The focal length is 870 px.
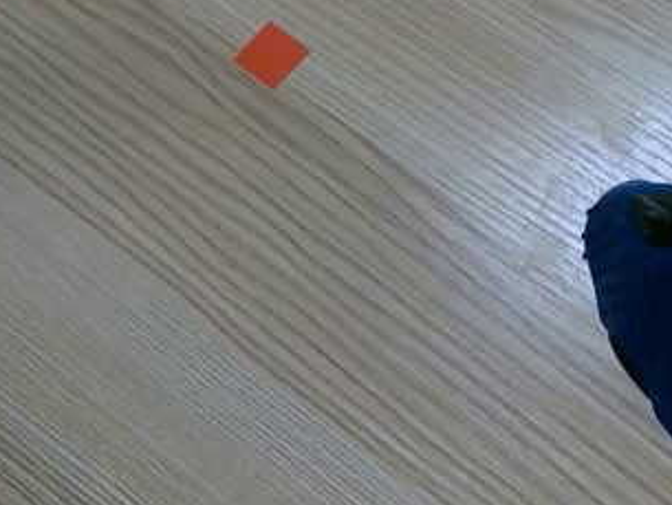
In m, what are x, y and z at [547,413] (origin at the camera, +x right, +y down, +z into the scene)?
(0.066, 0.050, 0.271)

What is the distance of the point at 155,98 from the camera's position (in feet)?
0.964

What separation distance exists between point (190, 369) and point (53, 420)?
0.044 m

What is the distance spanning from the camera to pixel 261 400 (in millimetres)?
271

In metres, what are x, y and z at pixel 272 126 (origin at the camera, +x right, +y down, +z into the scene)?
(-0.022, -0.043, 0.292)

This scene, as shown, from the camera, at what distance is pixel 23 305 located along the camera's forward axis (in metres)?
0.276

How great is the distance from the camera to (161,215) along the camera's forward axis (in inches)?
11.18

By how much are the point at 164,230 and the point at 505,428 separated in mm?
125

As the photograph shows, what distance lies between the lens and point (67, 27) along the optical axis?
0.982 ft

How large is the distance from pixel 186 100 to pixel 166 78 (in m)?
0.011

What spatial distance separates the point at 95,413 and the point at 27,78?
0.384ft

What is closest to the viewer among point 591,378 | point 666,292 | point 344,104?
point 666,292

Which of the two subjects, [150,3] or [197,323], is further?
[150,3]

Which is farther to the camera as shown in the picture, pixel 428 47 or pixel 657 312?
pixel 428 47

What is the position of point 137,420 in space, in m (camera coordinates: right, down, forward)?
(-0.061, 0.051, 0.269)

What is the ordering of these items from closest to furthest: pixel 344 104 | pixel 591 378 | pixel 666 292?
pixel 666 292 < pixel 591 378 < pixel 344 104

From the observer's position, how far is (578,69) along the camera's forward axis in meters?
0.299

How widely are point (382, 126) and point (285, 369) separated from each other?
8.7cm

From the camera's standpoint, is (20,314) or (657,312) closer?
(657,312)

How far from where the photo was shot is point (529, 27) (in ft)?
0.993

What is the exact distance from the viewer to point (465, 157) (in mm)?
291

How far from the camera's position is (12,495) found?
0.263 m

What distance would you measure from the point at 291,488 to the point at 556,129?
147 mm
